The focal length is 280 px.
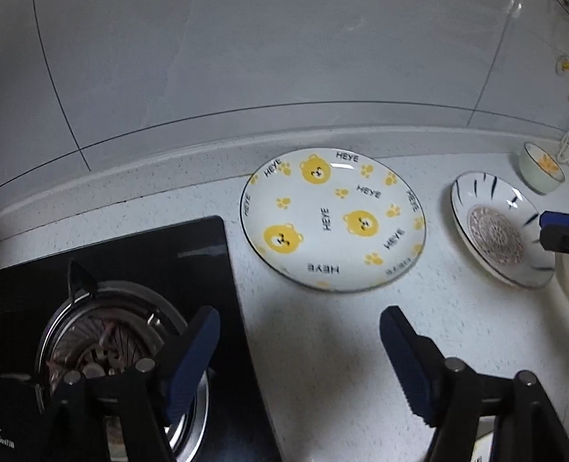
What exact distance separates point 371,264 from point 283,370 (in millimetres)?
141

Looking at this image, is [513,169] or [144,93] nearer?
[144,93]

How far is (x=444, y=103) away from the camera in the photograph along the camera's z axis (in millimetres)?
340

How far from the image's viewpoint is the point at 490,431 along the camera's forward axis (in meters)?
0.157

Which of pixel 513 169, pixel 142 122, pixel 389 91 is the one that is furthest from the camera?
pixel 513 169

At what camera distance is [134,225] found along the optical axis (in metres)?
0.307

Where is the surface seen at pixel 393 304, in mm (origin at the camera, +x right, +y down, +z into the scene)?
(111, 75, 257)

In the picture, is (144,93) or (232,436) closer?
(232,436)

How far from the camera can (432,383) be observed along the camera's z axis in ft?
0.207

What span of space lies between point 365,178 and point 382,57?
0.162m

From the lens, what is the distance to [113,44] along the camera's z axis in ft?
0.598

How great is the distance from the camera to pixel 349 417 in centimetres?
19.1

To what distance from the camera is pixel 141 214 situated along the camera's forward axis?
0.318 metres

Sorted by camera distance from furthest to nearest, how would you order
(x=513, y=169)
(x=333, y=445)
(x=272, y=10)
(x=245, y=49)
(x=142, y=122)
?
(x=513, y=169) → (x=142, y=122) → (x=245, y=49) → (x=272, y=10) → (x=333, y=445)

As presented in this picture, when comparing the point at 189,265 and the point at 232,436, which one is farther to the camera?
the point at 189,265

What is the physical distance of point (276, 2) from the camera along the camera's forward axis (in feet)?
0.645

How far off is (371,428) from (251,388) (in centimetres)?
11.1

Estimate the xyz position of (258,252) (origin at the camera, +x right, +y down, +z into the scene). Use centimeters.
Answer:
(-2.4, 1.9, 25.3)

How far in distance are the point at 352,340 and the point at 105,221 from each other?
13.02 inches

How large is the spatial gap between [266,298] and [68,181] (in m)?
0.309

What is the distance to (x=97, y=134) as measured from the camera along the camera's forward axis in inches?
10.03

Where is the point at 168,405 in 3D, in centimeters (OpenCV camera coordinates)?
(-3.4, 5.0, 6.3)

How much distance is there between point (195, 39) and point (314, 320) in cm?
29.6
